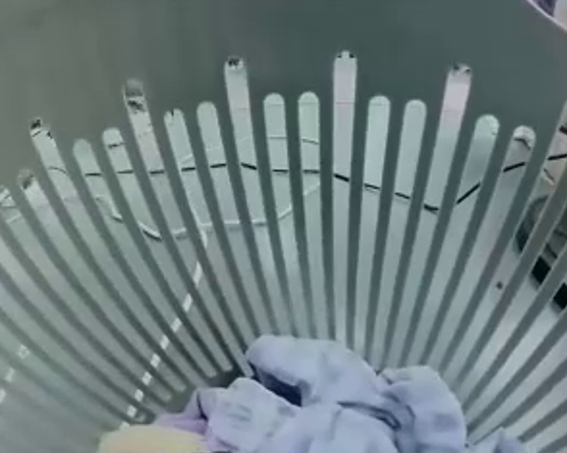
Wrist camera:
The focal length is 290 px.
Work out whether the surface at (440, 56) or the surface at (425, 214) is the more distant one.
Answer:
Comparing the surface at (425, 214) and the surface at (440, 56), the more distant object is the surface at (425, 214).
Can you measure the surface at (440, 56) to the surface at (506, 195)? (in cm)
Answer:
distance from the surface at (440, 56) to the surface at (506, 195) is roughly 53.0cm
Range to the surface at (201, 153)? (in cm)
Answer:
From where the picture was taken, the surface at (201, 153) is about 14.2cm away.
